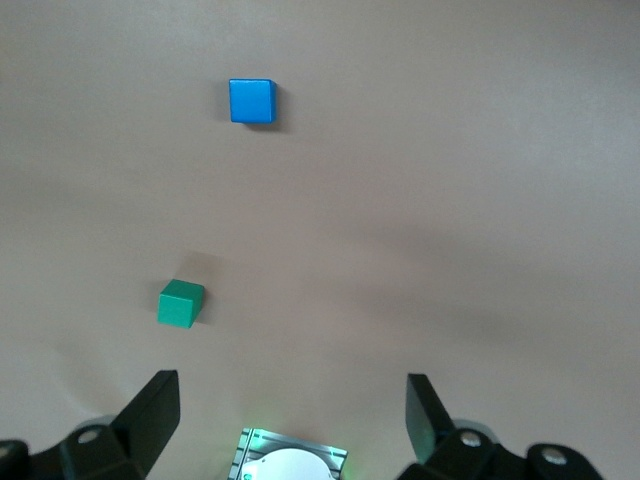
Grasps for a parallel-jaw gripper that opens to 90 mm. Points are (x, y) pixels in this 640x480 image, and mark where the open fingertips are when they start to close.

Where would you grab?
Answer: [[154, 303], [210, 304]]

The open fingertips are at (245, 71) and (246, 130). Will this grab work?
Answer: Yes

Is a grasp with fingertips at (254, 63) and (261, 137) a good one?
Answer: Yes

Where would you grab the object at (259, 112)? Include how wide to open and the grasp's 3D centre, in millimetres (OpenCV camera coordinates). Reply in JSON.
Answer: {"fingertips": [[226, 101], [283, 101]], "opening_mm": 72, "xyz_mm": [-86, -178, 489]}

